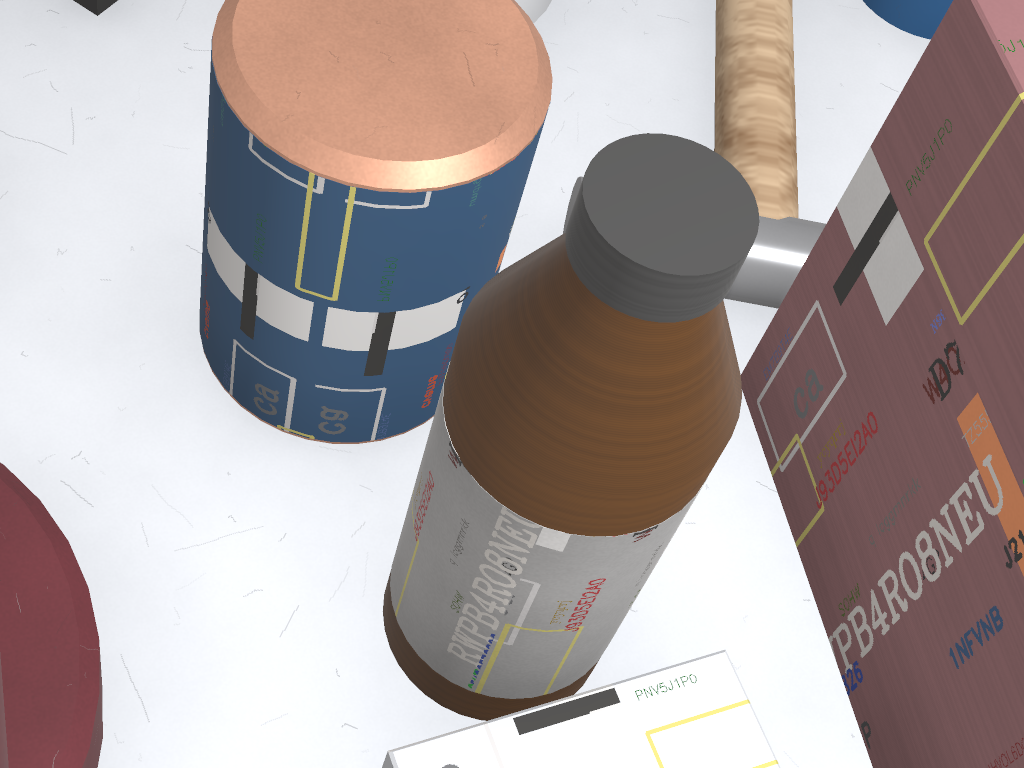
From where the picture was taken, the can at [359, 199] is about 0.321 m away.
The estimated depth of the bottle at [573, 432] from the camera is 0.275 m.
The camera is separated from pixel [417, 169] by 0.319 m.
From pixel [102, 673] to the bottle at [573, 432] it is 0.148 m.
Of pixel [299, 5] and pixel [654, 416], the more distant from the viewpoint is pixel [299, 5].
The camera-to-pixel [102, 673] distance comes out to 0.361 m.
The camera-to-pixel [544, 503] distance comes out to 0.287 m.
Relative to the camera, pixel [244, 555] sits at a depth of 0.384 m.
